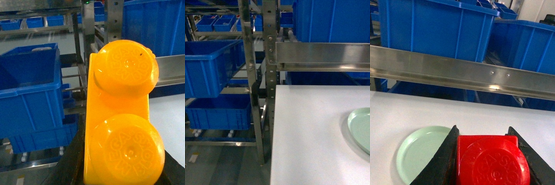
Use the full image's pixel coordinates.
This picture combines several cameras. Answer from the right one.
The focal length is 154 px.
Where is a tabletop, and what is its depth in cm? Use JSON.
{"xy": [381, 127], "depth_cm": 43.2}
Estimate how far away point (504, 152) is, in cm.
6.6
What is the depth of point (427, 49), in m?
0.46
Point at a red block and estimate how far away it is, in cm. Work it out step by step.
Pixel: (491, 159)
Endpoints: (457, 160), (526, 160)
Size in the image = 526 - 457 = 69 px
Actual size: about 3.1 cm
Depth = focal length * actual size / size in the image = 154 * 3.1 / 69 = 6.9 cm
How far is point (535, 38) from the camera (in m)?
0.48
